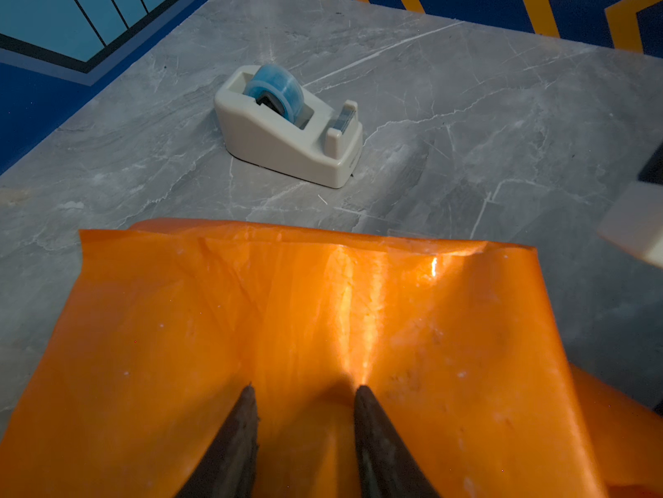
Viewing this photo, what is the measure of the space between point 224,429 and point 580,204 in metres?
0.27

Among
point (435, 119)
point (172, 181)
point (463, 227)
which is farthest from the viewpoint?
point (435, 119)

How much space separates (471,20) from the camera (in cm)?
37.5

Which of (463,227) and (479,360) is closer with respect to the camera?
(479,360)

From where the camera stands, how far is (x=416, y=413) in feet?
0.33

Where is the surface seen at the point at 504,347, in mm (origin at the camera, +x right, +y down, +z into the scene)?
(59, 32, 103)

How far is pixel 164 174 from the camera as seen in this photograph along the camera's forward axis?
0.24m

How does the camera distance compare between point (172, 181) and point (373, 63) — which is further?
point (373, 63)

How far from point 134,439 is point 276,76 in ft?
0.69

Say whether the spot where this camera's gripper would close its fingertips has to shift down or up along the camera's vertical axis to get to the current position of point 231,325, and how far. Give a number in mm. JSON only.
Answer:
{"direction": "up", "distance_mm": 20}

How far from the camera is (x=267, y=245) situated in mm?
114

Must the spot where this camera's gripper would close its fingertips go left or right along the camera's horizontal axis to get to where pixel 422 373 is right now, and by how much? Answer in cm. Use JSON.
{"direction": "right", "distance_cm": 4.1}

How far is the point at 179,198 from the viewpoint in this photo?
8.90 inches

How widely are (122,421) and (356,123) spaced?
0.21 metres

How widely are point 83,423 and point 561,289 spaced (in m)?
0.26

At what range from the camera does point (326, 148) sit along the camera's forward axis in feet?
0.67

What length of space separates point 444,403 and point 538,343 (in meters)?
0.04

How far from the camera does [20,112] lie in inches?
10.10

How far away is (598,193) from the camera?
225 mm

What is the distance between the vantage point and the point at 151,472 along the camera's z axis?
0.08 m

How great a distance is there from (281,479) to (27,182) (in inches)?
13.15

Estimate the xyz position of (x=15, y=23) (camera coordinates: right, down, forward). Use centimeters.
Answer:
(-29.9, -19.9, 23.3)

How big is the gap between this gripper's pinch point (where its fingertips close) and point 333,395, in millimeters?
11

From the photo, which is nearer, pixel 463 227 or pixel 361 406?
pixel 361 406

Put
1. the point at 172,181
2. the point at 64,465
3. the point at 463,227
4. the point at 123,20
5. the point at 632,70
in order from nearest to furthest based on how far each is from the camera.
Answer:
the point at 64,465, the point at 463,227, the point at 172,181, the point at 632,70, the point at 123,20

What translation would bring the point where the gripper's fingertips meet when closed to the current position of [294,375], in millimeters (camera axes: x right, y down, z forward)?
(-6, -5, 7)

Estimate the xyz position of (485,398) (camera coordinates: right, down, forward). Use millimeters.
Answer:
(50, 46, 97)
